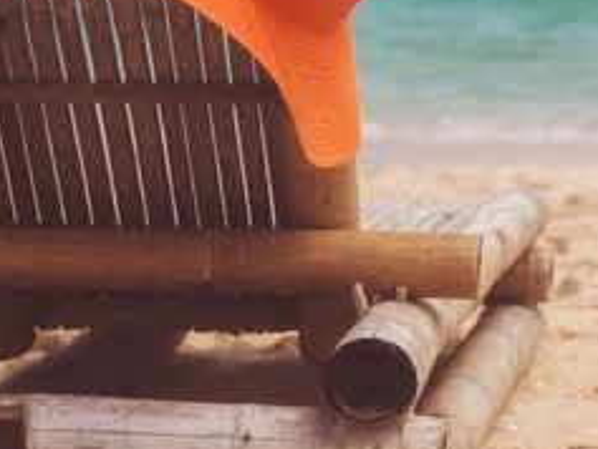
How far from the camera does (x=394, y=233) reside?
11.4ft

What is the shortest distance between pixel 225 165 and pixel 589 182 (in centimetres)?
318

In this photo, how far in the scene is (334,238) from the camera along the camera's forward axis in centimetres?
351

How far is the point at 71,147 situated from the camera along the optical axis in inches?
144

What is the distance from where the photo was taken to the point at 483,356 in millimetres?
4153

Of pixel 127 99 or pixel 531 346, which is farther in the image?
pixel 531 346

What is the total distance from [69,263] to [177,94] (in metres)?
0.43

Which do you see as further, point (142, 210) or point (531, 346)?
point (531, 346)

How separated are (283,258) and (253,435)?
1.47ft

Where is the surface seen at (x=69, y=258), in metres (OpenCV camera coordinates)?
(-0.49, 0.07, 3.57)

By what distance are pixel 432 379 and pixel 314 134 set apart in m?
1.06

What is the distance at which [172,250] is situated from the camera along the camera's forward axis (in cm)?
354

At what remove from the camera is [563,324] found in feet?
15.8

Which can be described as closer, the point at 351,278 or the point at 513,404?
the point at 351,278

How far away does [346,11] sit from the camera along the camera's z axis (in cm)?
331

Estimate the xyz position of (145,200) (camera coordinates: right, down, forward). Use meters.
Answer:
(-0.34, -0.05, 3.67)

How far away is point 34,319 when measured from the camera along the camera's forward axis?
153 inches

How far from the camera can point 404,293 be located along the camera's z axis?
3.48 meters

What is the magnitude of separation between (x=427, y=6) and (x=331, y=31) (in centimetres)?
737

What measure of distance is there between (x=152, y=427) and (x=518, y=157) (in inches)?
169

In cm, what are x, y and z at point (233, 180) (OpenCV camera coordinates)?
(-14, -10, 360)
